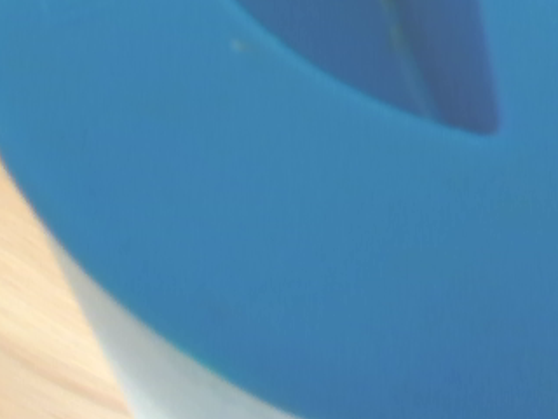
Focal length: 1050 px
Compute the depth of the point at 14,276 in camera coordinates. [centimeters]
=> about 41.1 cm
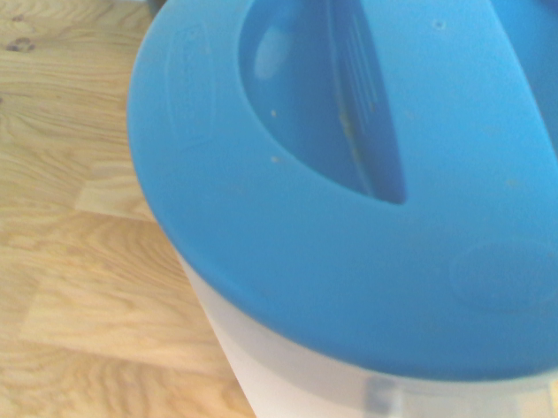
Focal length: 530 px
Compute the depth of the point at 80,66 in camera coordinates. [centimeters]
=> about 48.4 cm
